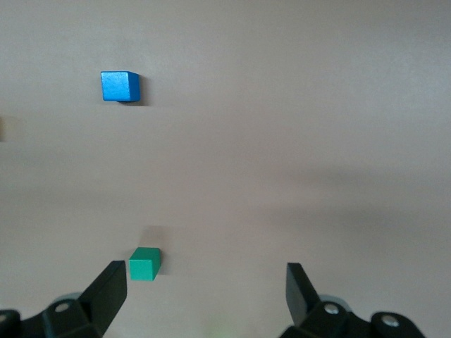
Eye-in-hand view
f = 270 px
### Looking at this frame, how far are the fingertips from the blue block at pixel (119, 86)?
0.410 m

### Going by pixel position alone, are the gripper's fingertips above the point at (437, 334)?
yes

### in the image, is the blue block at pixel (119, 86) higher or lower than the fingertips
higher

